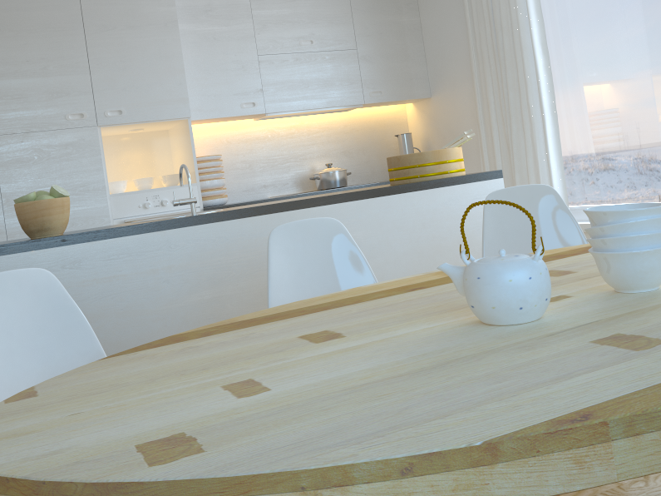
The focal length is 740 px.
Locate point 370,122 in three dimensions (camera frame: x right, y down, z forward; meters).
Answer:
(0.33, -1.02, 5.94)

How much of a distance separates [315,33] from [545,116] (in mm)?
1788

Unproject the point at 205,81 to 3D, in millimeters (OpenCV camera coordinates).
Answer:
(-855, -1142, 4943)

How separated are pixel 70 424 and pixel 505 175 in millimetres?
4288

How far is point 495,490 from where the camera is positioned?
776 millimetres

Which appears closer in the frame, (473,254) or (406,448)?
(406,448)

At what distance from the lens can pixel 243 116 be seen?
515 centimetres

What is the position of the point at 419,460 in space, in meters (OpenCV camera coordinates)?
(0.09, 0.21, 0.77)

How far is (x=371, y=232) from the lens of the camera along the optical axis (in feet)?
10.6

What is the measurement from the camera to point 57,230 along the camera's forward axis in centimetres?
278

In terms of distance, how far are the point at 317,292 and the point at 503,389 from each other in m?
1.42

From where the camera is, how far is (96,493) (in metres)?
0.81

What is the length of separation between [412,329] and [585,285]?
42 cm

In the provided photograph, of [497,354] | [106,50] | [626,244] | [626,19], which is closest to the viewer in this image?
[497,354]

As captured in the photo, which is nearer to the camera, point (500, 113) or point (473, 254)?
point (473, 254)

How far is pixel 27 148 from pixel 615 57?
348 centimetres

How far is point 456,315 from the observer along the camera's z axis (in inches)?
55.4

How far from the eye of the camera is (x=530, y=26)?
14.8 ft

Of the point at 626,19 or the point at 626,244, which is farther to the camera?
the point at 626,19

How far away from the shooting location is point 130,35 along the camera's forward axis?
4521mm

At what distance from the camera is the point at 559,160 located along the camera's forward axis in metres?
4.56

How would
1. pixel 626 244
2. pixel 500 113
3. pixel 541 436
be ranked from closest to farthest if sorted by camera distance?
pixel 541 436, pixel 626 244, pixel 500 113

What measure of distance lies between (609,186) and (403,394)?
3849 mm
